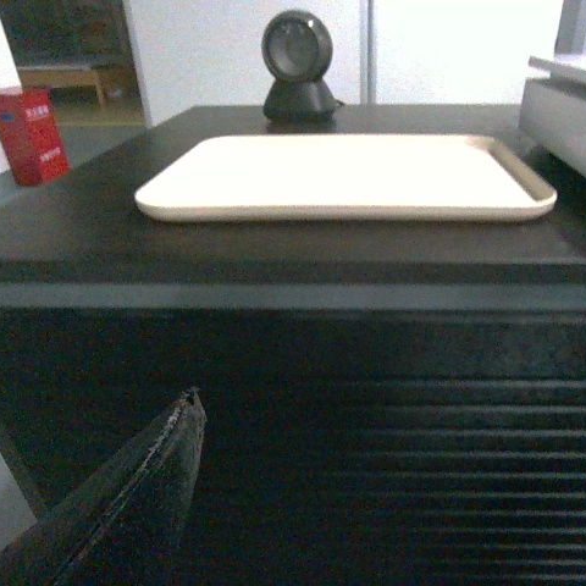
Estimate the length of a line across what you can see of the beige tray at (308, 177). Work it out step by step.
Physical span ≈ 31.0 cm
Opposite edges: (154, 177), (538, 177)
Span in pixels = 538 − 154 = 384 px
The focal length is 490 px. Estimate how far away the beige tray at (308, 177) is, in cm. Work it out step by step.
Distance from the camera = focal length × physical span ÷ span in pixels = 490 × 31.0 ÷ 384 = 39.6 cm
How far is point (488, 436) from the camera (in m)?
0.345
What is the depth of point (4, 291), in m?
0.310
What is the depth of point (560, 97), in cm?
41.9
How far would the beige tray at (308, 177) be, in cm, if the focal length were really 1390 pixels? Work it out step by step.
Distance from the camera = focal length × physical span ÷ span in pixels = 1390 × 31.0 ÷ 384 = 112.2 cm
